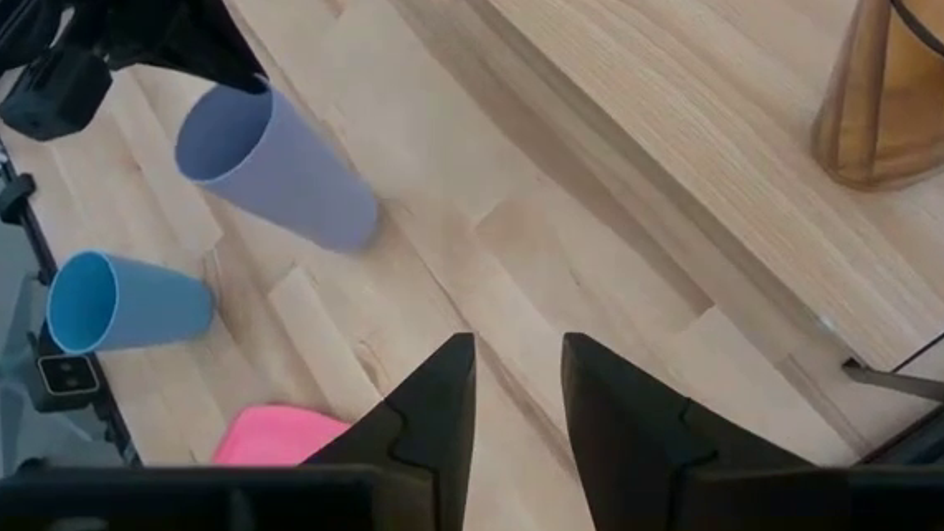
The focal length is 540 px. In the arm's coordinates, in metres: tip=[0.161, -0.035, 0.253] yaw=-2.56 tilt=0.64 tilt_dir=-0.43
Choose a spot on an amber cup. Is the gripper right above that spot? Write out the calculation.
Amber cup: at (926, 76)
Going straight down, the gripper lands at: (641, 355)
Gap right in the picture: about 0.102 m
Gap up in the picture: about 0.082 m
Picture right, in the arm's axes = (cos(yaw), sin(yaw)) = (cos(-2.56), sin(-2.56)) = (-0.836, -0.549)
Picture up, in the arm's axes = (-sin(yaw), cos(yaw)) = (0.549, -0.836)
Move = gap right * picture right + gap up * picture up = 0.102 * (-0.836, -0.549) + 0.082 * (0.549, -0.836) = (-0.040, -0.125) m
Goal = tip + move = (0.161, -0.035) + (-0.040, -0.125) = (0.121, -0.160) m
Distance to move = sqrt((-0.040)^2 + (-0.125)^2) = 0.131 m
Lined up (within 0.02 m)? 0.131 >= 0.02, so no
